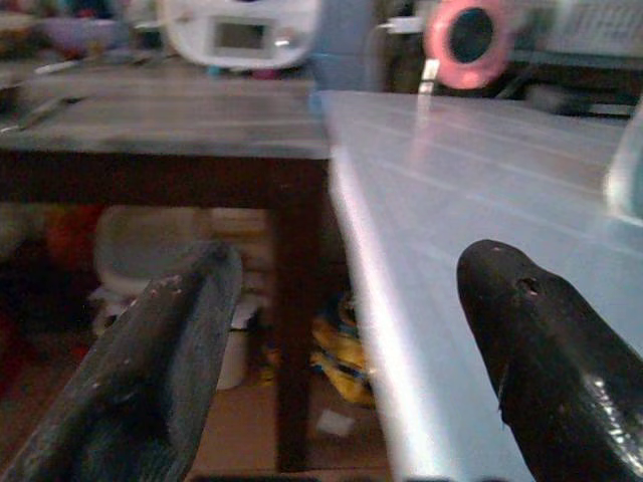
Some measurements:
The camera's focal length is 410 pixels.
### How far does the camera sit from the white appliance @ <241, 31>?
a) 121.0 centimeters b) 73.6 centimeters
b) 73.6 centimeters

### Find the distance between pixel <410, 36> and the camera.
a) 177.8 centimeters b) 83.8 centimeters
b) 83.8 centimeters

### Do you think pixel <115, 296> or pixel <467, 309> is closer to the camera?
a) pixel <115, 296> b) pixel <467, 309>
b) pixel <467, 309>

### Looking at this photo, what's the depth of pixel <439, 419>?
a) 28.8 centimeters b) 10.1 centimeters c) 5.9 centimeters d) 17.0 centimeters
d) 17.0 centimeters

### Check if pixel <508, 330> is closer to camera than pixel <415, 385>.
a) No b) Yes
b) Yes

### From this vantage point, how far off is pixel <323, 182>?
a) 215.2 centimeters b) 451.5 centimeters c) 102.6 centimeters d) 48.9 centimeters
d) 48.9 centimeters

### How far is pixel <439, 419> to pixel <115, 296>?
a) 87.6 centimeters b) 152.6 centimeters
a) 87.6 centimeters

